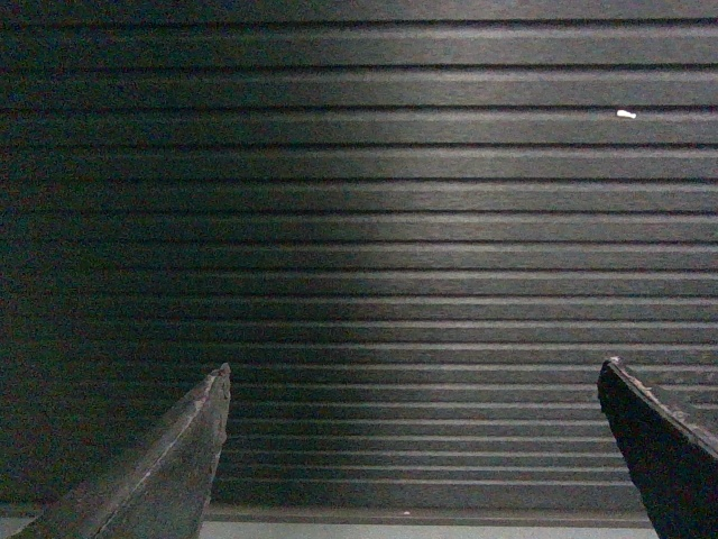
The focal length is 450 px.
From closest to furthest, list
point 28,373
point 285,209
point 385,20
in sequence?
point 385,20 < point 285,209 < point 28,373

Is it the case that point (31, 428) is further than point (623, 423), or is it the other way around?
point (31, 428)

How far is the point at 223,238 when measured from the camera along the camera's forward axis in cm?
33.2

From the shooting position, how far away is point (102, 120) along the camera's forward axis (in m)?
0.291

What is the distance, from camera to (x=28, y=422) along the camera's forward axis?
17.04 inches

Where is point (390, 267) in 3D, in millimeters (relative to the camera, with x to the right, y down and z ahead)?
(18, -9, 345)

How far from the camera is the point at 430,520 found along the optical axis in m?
0.510

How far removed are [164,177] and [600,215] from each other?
1.013ft

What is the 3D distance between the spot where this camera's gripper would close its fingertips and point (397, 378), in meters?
0.306

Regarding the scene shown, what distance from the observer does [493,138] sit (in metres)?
0.291

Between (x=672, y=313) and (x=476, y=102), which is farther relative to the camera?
(x=672, y=313)

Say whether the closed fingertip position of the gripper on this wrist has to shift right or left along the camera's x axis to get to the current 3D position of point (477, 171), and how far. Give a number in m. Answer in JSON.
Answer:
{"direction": "right", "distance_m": 0.065}

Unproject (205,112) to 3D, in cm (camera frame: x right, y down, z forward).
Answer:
(-10.4, -10.7, 28.7)

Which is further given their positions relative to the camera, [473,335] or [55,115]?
[473,335]

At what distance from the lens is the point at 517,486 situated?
0.477 meters

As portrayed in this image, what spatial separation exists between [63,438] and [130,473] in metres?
0.474

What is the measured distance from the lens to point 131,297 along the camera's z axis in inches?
14.22

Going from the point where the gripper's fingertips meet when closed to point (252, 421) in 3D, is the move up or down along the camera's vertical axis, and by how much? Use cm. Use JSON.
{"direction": "down", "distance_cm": 11.2}

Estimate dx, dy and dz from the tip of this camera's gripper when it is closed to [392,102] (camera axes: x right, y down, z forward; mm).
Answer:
(7, -133, 179)

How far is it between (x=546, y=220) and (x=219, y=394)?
0.288 m

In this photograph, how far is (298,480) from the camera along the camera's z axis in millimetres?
481

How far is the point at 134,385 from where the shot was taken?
40.7 centimetres

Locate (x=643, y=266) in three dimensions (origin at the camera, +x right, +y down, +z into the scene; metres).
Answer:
(0.209, -0.009, 0.339)

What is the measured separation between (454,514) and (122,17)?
54.4cm

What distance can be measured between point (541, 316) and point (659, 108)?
165mm

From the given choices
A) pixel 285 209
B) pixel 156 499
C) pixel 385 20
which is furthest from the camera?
pixel 285 209

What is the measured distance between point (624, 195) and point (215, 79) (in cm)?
28.0
